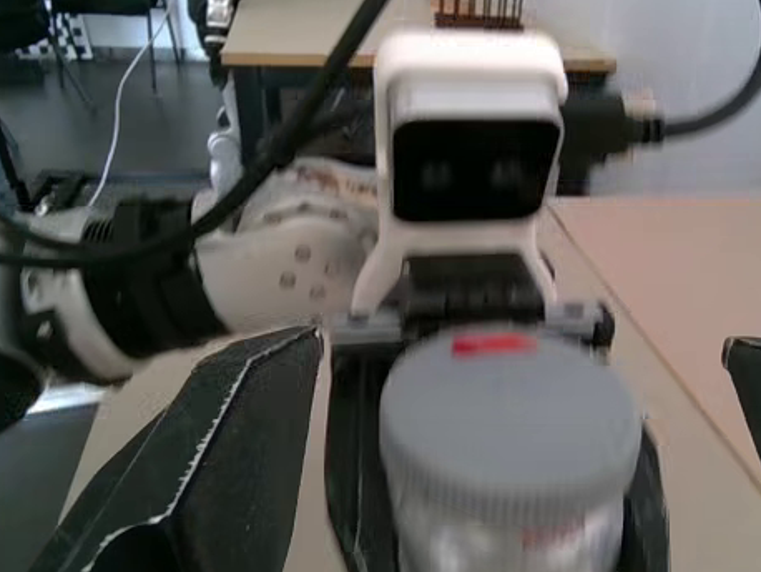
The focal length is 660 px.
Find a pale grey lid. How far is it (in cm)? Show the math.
Pixel: (510, 428)
Edge pixels: (380, 400), (636, 451)
Apparent size = sqrt((636 - 380)^2 + (451 - 400)^2) = 261 px
True size: about 4.4 cm
Depth = focal length * true size / apparent size = 660 * 4.4 / 261 = 11.1 cm
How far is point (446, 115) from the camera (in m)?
0.147
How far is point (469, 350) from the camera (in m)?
0.132
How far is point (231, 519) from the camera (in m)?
0.068
